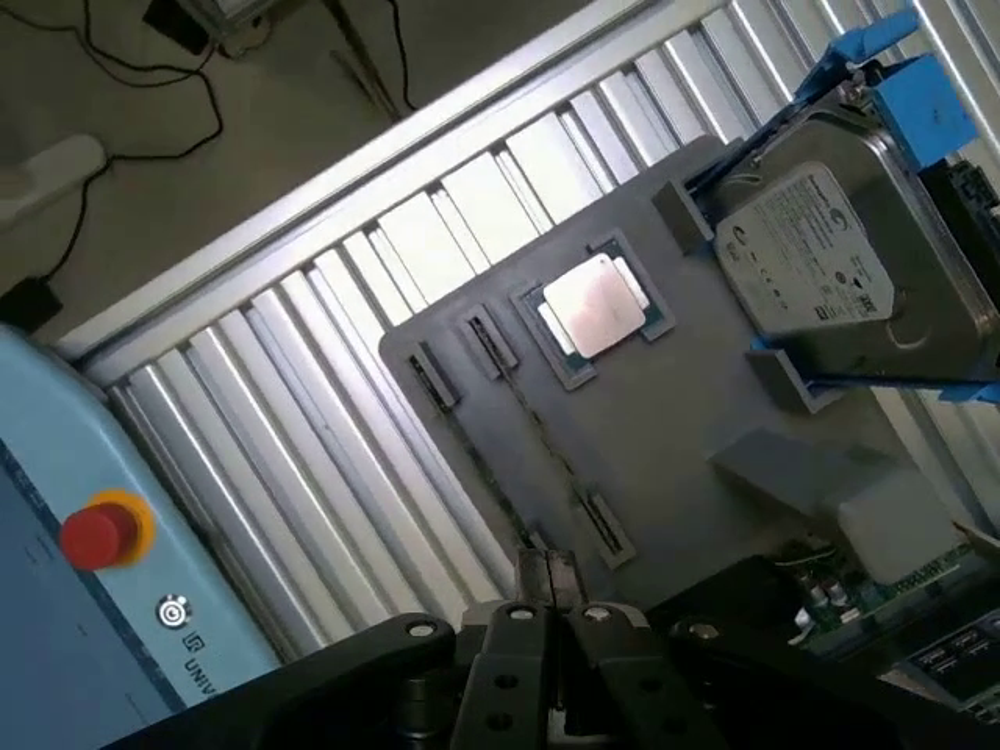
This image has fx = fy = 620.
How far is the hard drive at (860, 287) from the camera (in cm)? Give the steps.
True span ≈ 9.8 cm
Edges: (769, 142), (919, 380)
Span in pixels = √((919 − 769)² + (380 − 142)²) = 281 px
Depth = focal length × true span ÷ span in pixels = 620 × 9.8 ÷ 281 = 21.6 cm
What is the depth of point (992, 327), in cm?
17.1
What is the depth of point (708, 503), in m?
0.319
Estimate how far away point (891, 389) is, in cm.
32.2
